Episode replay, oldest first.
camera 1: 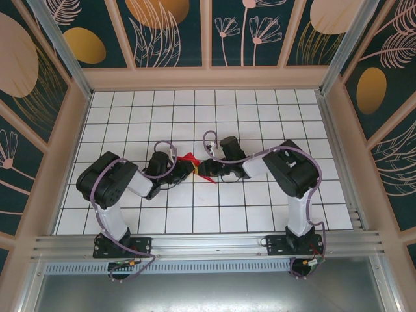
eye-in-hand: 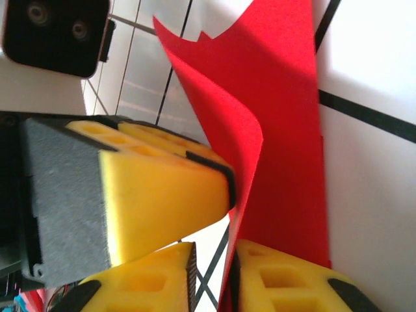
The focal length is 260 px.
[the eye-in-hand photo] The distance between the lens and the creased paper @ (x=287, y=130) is 3.5 inches.
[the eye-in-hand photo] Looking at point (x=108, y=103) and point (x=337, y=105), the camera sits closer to point (x=337, y=105).
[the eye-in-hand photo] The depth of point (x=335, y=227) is 3.0 inches.
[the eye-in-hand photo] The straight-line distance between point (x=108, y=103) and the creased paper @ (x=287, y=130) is 10.1 inches.
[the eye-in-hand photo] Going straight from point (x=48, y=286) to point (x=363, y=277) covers 3.9 inches.
